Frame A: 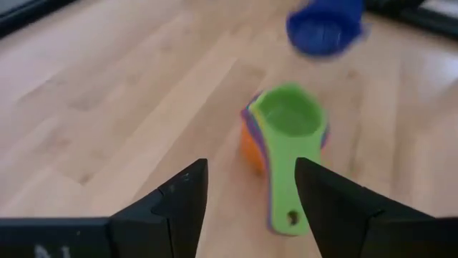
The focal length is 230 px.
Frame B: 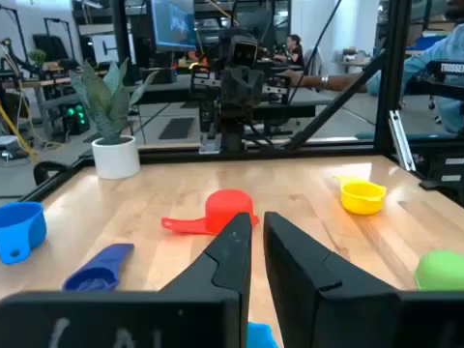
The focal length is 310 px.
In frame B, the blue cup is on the left.
